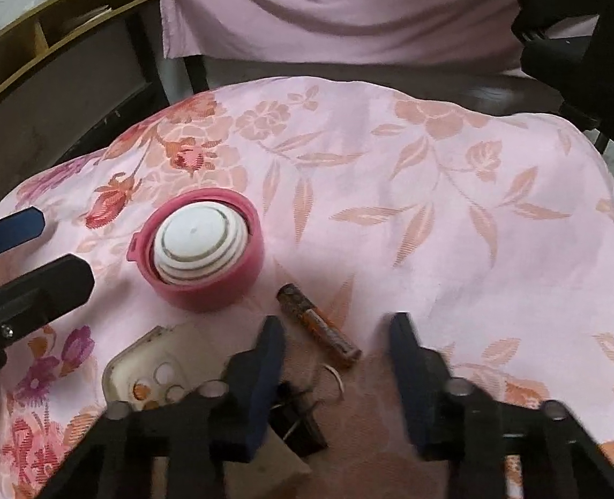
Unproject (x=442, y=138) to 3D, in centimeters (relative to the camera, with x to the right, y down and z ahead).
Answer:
(6.8, -5.6, 15.0)

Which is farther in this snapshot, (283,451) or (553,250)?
(553,250)

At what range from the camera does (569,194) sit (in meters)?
0.118

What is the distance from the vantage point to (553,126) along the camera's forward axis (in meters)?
0.145

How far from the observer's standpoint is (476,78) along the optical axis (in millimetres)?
754

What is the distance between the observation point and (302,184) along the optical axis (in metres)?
0.161

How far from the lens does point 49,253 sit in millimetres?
162

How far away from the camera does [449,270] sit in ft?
0.394

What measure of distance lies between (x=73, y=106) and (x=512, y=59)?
1473 mm

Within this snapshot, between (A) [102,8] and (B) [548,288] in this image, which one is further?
(A) [102,8]

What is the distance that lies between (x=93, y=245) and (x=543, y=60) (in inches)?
21.76

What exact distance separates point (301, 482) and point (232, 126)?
190 mm

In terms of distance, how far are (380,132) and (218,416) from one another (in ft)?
0.485

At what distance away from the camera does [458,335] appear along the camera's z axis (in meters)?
0.105

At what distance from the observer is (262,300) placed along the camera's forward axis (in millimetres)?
133

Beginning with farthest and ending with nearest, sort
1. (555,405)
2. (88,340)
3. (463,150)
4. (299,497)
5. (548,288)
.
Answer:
(463,150), (88,340), (548,288), (299,497), (555,405)

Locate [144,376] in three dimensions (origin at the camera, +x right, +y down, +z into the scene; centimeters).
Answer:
(-6.4, 4.9, 11.1)
